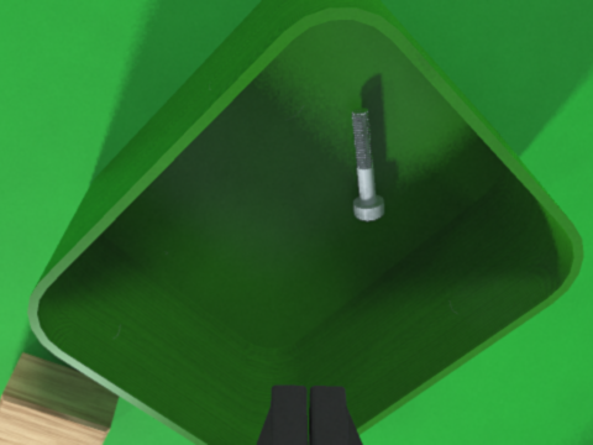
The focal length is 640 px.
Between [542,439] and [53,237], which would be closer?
[53,237]

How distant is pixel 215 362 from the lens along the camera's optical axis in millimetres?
253

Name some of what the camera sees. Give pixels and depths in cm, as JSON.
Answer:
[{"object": "bolt", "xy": [365, 169], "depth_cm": 23.3}, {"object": "block", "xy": [51, 407], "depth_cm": 26.7}, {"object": "bin", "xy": [288, 239], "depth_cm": 25.6}]

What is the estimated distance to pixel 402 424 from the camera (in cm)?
31.5

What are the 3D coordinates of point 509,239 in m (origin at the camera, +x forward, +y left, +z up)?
(0.222, -0.073, -0.006)

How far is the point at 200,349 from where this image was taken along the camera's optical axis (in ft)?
0.826

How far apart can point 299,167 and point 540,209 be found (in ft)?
0.280

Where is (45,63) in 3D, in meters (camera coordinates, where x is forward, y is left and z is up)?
(0.221, 0.087, 0.055)

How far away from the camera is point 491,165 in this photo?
0.243m

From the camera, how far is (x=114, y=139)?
236 mm

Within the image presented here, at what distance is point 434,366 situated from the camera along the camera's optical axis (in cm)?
20.9

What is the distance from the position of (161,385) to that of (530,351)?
0.557 ft

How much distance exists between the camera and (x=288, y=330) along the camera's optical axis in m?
0.280

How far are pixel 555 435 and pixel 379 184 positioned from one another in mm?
172

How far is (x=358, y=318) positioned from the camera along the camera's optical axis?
0.848 ft

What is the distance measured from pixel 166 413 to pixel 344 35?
14.0cm
